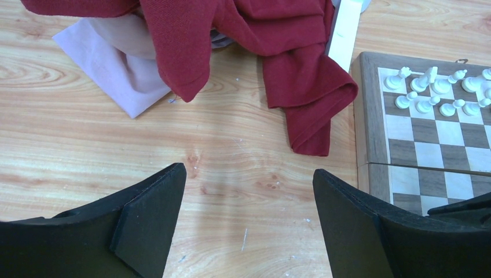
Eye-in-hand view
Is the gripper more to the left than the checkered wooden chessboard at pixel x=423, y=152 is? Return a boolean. True
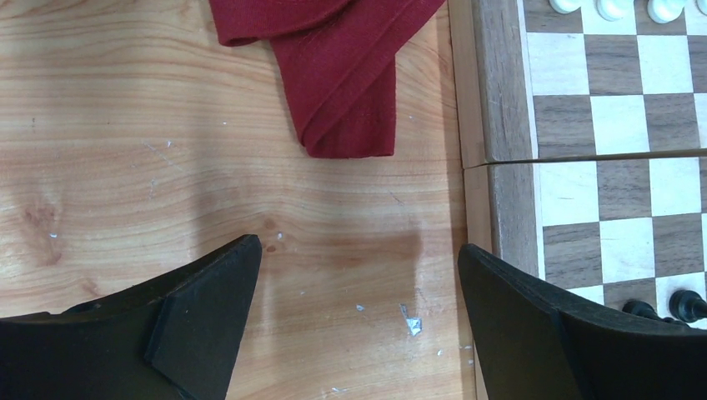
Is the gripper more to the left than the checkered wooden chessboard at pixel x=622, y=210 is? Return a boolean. True
